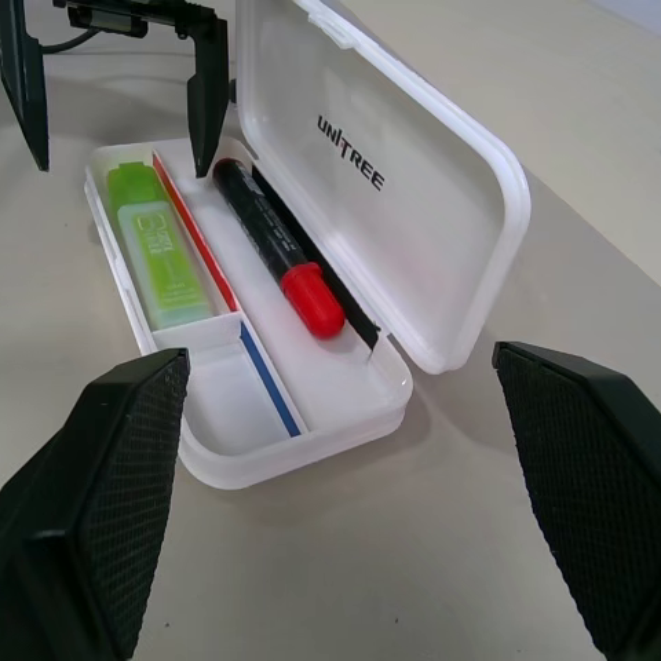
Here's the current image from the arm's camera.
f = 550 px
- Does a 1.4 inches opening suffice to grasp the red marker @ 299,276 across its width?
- yes
